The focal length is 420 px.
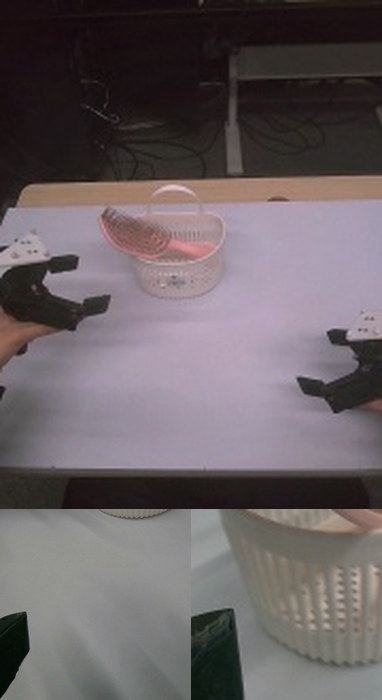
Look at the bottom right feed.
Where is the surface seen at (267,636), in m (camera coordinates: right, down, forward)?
(-0.010, 0.020, 0.280)

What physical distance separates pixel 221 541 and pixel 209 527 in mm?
21

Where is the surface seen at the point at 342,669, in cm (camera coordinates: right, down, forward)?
(3.3, 3.9, 25.5)

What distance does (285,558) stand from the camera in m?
0.20

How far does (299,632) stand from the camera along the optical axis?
0.803 feet

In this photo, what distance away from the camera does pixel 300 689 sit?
25.0 centimetres

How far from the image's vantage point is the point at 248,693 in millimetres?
254

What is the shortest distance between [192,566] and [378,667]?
6.30 inches

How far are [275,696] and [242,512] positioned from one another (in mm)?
108

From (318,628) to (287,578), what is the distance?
0.122 ft

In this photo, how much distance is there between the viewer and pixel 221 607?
30.4 centimetres

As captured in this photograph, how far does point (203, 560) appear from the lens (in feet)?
1.11

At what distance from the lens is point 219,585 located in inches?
12.51

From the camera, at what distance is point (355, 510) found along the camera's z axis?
15.2 centimetres

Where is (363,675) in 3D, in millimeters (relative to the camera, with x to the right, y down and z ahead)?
(45, 42, 249)

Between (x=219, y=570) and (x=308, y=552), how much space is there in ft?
0.50

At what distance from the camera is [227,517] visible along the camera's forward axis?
0.686 feet
